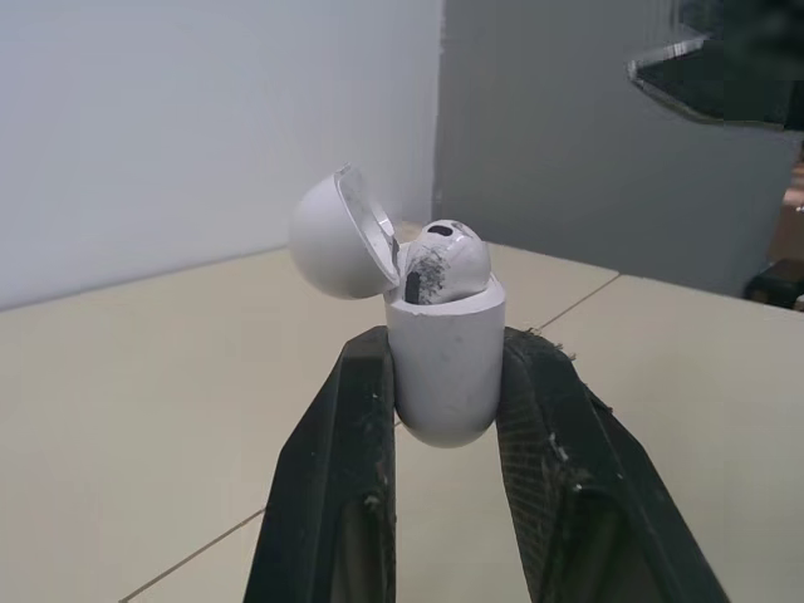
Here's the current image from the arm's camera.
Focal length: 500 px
### Based on the image, is the lid seen at column 342, row 244 less than 1.7 in across?
Yes.

### Does the width of the earbud seen at column 447, row 264 fall short of 1 in?
Yes.

### For the lid seen at column 342, row 244 to reach the location of the earbud seen at column 447, row 264, what distances along the camera's left/right, up/down and forward/back are needed?
0.6 in right, then 0.1 in down, then 0.1 in forward.

